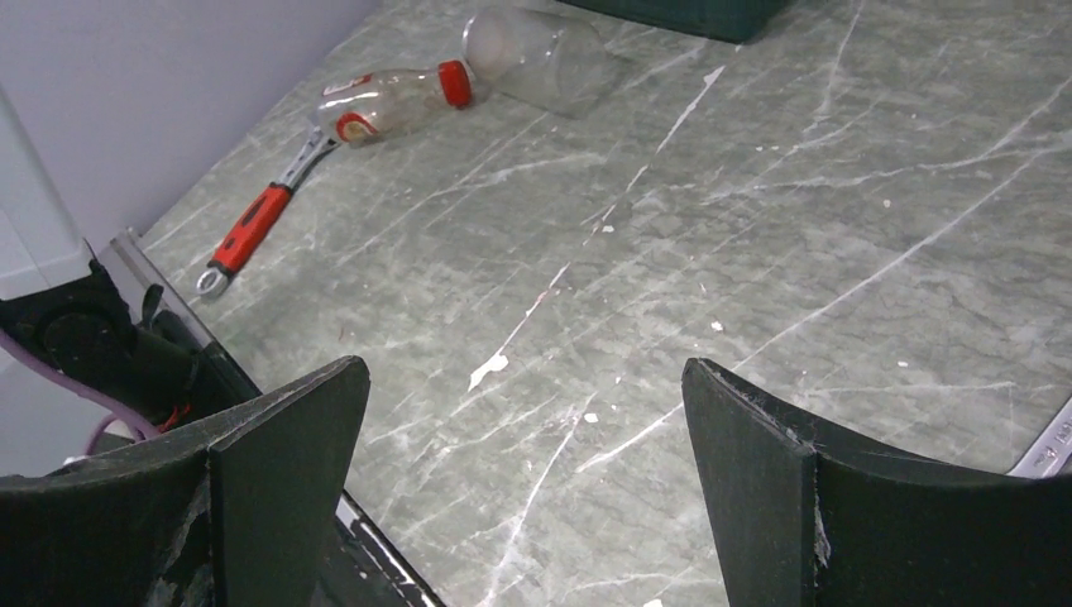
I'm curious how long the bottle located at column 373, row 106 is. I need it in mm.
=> 156 mm, roughly.
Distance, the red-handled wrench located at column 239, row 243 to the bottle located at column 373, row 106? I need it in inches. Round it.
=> Somewhere around 7 in.
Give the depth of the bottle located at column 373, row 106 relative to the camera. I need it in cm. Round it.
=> Somewhere near 52 cm.
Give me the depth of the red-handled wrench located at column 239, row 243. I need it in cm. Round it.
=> About 53 cm.
